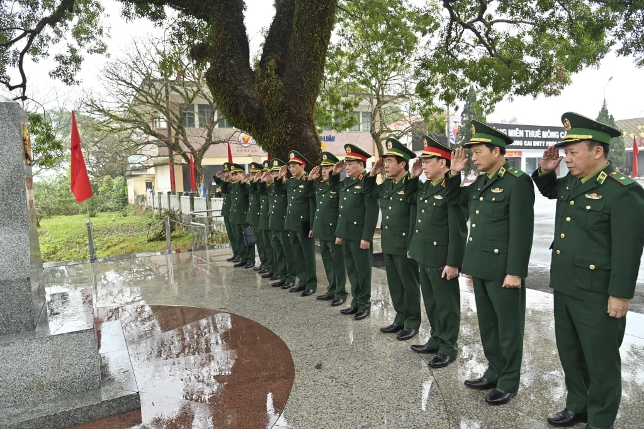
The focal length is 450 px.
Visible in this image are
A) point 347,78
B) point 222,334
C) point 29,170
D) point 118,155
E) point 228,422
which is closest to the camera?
point 228,422

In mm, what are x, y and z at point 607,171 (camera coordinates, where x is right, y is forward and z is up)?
(1797, 2828, 271)

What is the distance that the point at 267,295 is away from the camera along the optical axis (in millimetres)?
6828

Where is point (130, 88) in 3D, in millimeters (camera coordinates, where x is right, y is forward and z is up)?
(-8689, 20422, 5731)

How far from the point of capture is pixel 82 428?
3225mm

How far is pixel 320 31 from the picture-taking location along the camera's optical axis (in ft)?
28.3

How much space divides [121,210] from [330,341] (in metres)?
25.9

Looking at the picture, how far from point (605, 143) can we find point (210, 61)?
7826mm

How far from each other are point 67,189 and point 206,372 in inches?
942

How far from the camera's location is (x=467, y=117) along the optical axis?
39000 mm

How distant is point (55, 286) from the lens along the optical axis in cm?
756

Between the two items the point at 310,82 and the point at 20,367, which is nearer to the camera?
the point at 20,367

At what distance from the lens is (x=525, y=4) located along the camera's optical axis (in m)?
9.07

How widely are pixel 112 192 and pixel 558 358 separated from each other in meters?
29.4

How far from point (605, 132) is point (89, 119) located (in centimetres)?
2266

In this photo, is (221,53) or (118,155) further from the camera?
(118,155)

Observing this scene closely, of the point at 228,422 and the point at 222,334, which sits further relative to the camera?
the point at 222,334

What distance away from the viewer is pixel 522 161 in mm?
28344

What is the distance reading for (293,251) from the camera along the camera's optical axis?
7223 millimetres

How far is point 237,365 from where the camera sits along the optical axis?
4180mm

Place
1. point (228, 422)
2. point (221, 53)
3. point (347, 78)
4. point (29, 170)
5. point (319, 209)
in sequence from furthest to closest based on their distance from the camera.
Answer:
point (347, 78) → point (221, 53) → point (319, 209) → point (29, 170) → point (228, 422)

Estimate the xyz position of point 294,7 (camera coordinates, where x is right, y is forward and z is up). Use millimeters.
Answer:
(-547, 9094, 4181)

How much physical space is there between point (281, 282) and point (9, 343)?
174 inches
